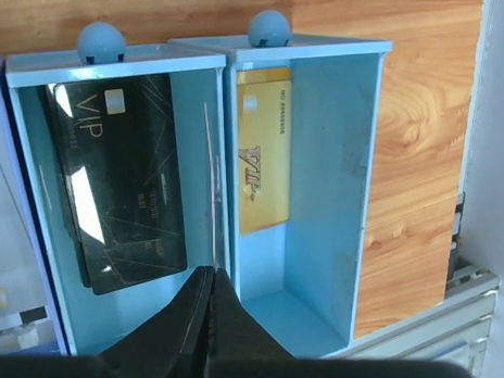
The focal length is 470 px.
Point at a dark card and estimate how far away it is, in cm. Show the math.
Location: (113, 129)
Opposite edges: (66, 190), (178, 178)
Size in pixels = √((178 - 66)² + (190 - 178)²) = 113 px
Real size ≈ 5.6 cm
Distance = focal length × real size / size in pixels = 470 × 5.6 / 113 = 23.3 cm
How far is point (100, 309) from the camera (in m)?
0.27
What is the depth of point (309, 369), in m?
0.03
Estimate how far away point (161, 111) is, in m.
0.23
